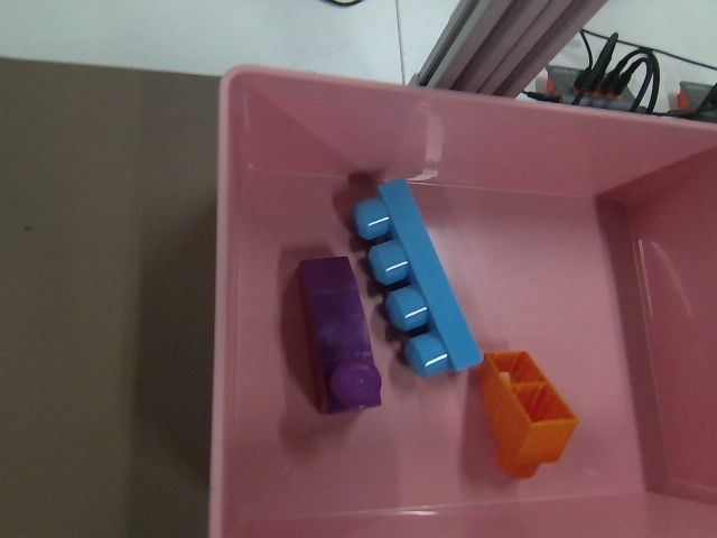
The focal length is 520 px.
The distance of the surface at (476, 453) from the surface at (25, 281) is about 12 inches.
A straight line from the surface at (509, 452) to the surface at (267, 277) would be 7 inches long.
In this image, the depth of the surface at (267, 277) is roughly 13 inches.
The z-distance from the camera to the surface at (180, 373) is 12 inches.
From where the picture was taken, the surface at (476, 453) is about 13 inches away.
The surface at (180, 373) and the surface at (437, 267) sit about 7 inches from each other.
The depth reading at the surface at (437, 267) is 13 inches.
